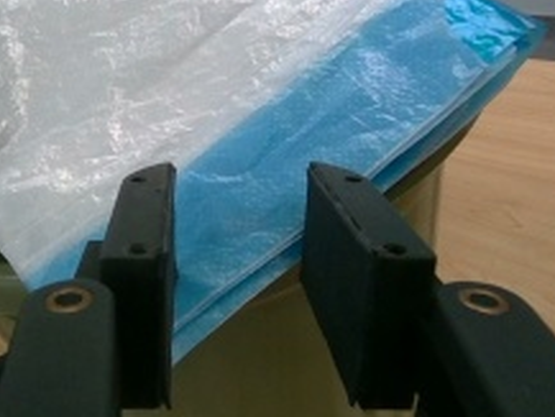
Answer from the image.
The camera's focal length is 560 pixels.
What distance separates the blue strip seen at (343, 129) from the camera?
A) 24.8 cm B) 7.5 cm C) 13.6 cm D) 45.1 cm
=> C
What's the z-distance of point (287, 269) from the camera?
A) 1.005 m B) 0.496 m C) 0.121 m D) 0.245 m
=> C
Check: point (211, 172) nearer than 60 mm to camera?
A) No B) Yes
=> A
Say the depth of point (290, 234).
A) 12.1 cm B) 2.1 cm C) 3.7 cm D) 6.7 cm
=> A
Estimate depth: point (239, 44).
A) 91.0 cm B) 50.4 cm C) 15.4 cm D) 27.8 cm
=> C
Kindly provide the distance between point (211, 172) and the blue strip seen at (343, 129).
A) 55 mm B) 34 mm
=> B
